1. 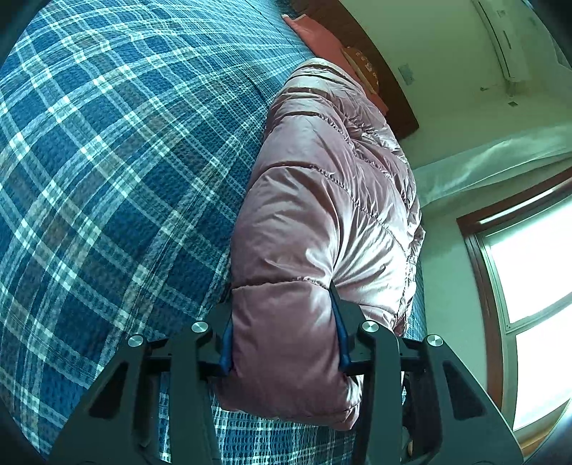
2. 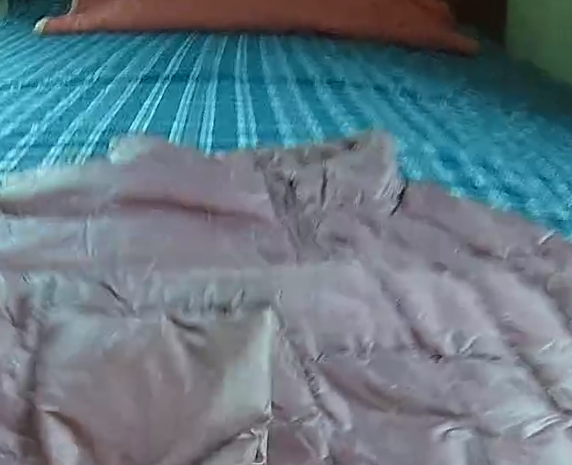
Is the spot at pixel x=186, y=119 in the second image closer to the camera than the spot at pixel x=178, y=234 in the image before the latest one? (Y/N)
N
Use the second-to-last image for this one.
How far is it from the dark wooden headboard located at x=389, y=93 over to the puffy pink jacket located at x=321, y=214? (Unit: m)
1.941
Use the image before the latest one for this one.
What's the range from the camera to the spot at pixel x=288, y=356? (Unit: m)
0.068
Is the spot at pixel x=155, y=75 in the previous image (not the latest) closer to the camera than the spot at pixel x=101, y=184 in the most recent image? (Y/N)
Y
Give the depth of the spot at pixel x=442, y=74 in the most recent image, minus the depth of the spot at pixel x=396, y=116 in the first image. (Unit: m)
-0.593
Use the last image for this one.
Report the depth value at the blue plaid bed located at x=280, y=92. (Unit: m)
0.678
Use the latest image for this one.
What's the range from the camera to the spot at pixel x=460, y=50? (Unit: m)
1.281
